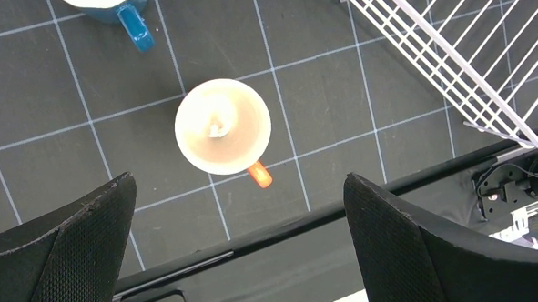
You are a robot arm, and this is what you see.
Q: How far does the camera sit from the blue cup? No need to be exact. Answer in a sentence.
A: Judging by eye, the blue cup is 28 cm from the camera.
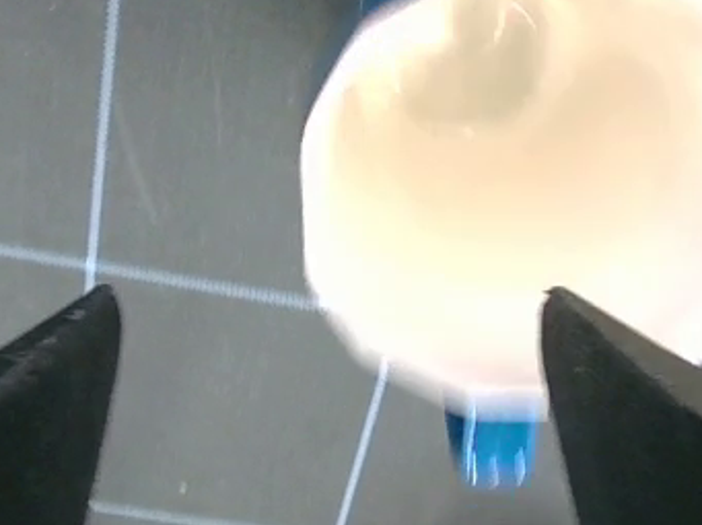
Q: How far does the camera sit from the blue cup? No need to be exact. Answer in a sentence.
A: Judging by eye, the blue cup is 16 cm from the camera.
